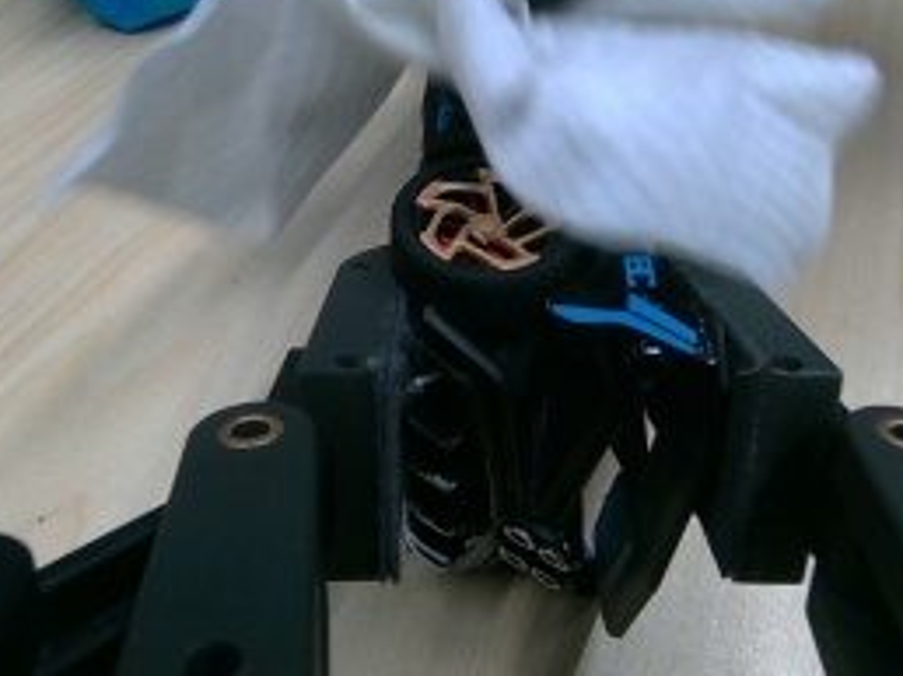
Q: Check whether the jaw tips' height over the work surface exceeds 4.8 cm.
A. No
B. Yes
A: A.
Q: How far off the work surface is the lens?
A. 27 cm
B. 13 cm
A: B.
